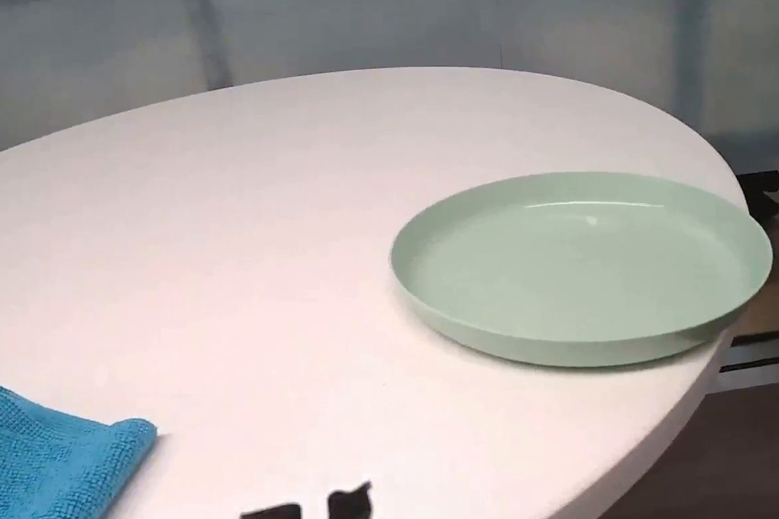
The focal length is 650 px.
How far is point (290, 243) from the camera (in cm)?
43.3
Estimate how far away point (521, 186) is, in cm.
39.6
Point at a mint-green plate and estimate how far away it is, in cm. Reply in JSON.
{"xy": [577, 269], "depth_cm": 33.4}
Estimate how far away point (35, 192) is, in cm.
65.5
